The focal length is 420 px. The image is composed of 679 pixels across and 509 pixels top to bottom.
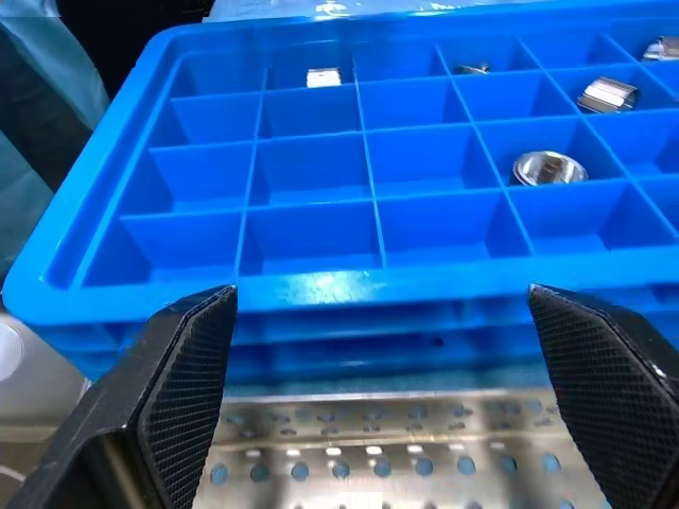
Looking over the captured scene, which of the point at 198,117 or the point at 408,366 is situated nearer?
the point at 408,366

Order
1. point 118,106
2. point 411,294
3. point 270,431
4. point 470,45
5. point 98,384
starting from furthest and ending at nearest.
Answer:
1. point 470,45
2. point 118,106
3. point 270,431
4. point 411,294
5. point 98,384

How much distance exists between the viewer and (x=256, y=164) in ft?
0.669

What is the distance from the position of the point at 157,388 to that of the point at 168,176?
0.592ft

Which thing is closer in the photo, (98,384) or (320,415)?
(98,384)

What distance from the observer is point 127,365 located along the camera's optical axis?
64mm

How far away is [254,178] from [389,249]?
0.240 ft

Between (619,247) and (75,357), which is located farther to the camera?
(619,247)

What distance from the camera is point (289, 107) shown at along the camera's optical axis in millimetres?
241

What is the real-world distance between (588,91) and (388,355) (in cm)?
19.0

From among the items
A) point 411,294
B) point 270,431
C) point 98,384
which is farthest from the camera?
point 270,431

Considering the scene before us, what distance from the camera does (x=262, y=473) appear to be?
14.6 centimetres

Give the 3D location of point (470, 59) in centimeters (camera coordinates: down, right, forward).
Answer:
(-13.1, 9.1, 27.4)

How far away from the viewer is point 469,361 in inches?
6.34

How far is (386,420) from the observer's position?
0.146 m

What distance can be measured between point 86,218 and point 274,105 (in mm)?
124

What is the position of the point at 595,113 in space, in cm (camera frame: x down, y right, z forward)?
(-7.2, 13.2, 20.6)

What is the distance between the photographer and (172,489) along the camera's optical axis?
0.206ft

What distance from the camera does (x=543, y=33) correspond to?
0.264m

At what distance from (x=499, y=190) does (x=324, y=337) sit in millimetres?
99

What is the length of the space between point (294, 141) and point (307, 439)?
137 mm

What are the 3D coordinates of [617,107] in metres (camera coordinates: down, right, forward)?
(-0.080, 0.152, 0.219)

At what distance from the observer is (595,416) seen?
0.076m
